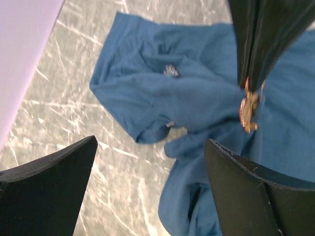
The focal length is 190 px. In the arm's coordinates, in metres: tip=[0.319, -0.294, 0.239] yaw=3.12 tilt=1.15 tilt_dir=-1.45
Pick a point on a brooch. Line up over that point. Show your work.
Brooch: at (247, 109)
Going straight down, the gripper lands at: (190, 157)
Offset right in the image ~ 0.074 m
Offset up in the image ~ 0.026 m
Image right, in the arm's axes = (cos(yaw), sin(yaw)) = (cos(3.12), sin(3.12)) = (-1.000, 0.022)
Image up, in the arm's axes = (-sin(yaw), cos(yaw)) = (-0.022, -1.000)
Move = offset right * image right + offset up * image up = 0.074 * (-1.000, 0.022) + 0.026 * (-0.022, -1.000) = (-0.075, -0.024) m
Target = tip + move = (0.319, -0.294) + (-0.075, -0.024) = (0.244, -0.318) m
Distance to move = sqrt((-0.075)**2 + (-0.024)**2) = 0.079 m
Lined up to begin with (within 0.02 m)? 0.079 >= 0.02, so no
